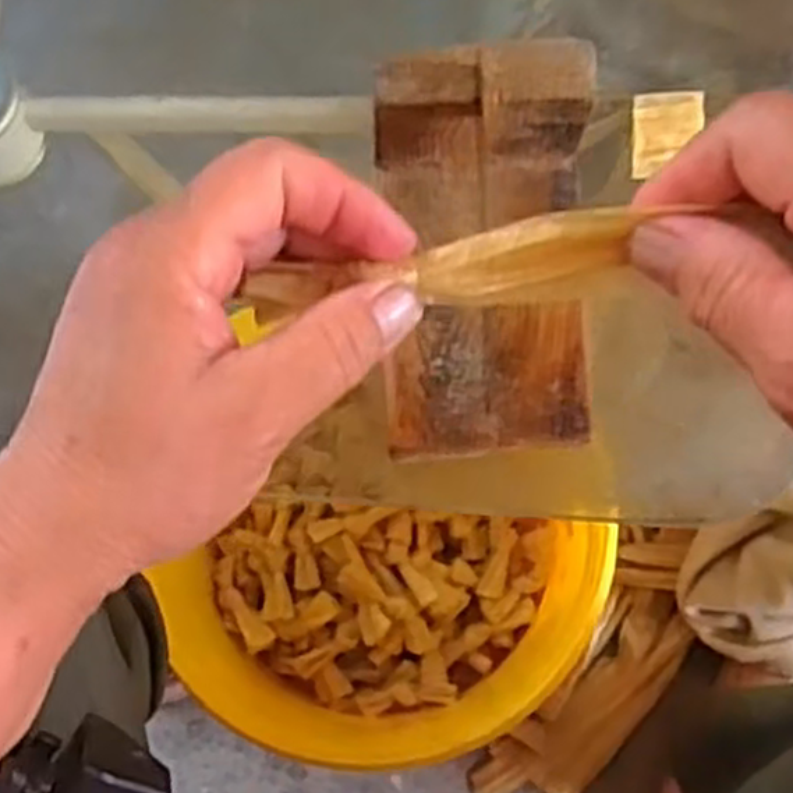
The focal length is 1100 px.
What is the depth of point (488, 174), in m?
0.297
